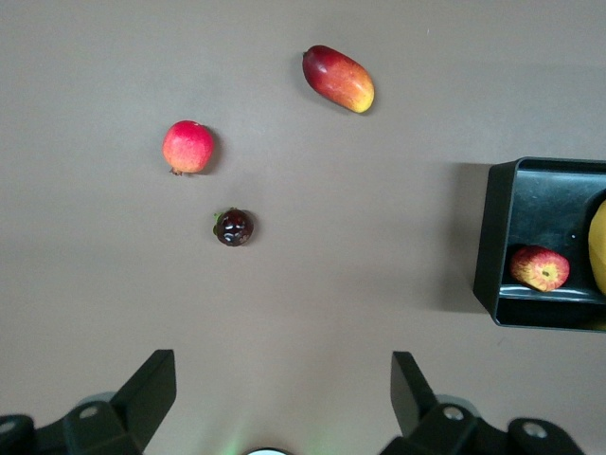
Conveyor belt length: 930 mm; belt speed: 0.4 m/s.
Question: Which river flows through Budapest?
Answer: The Danube

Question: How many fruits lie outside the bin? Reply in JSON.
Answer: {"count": 3}

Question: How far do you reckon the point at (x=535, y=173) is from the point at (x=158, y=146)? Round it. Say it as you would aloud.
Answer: twenty-four inches

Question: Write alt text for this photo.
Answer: Fruits on a plain grey surface beside a black bin, with dark gripper fingers at the bottom edge.

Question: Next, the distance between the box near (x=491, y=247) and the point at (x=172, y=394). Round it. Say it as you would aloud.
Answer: twenty-one inches

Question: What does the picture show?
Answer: It shows a view from above of a grey surface with a few fruits on it, a black bin holding more fruit at the right, and two black gripper fingers in the foreground.

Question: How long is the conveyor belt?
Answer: The conveyor belt is 930 mm long.

